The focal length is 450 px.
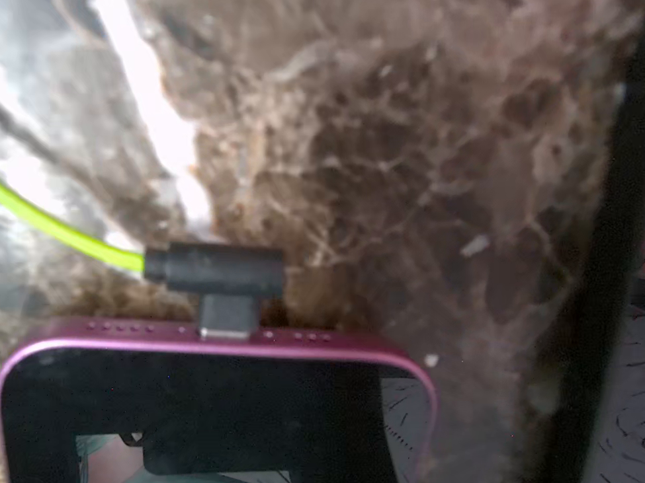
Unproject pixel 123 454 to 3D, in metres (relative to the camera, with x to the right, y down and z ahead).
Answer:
(-0.032, 0.032, 0.063)

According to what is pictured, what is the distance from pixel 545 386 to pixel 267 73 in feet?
0.255

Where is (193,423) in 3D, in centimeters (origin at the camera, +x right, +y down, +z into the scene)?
(-2.0, 2.7, 6.5)

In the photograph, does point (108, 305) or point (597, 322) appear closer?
point (108, 305)

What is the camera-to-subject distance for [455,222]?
8.4 centimetres

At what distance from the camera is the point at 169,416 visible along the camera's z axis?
64 mm

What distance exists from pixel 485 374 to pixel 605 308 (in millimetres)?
21

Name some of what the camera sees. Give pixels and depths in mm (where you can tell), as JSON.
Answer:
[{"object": "dark angled plug", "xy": [213, 270]}, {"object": "thin yellow-green earphone cord", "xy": [112, 252]}, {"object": "magenta-rimmed black smartphone", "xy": [182, 398], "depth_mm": 64}]

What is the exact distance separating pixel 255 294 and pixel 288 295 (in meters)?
0.017

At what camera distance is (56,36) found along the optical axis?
0.058 m

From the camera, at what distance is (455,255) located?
0.086 metres

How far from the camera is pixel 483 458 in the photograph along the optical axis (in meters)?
0.104

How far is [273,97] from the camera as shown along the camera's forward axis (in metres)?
0.069

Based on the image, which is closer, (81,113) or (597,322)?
(81,113)

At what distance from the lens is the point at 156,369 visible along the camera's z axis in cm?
6.1

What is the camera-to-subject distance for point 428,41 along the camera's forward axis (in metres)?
0.074

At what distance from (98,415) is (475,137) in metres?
0.071
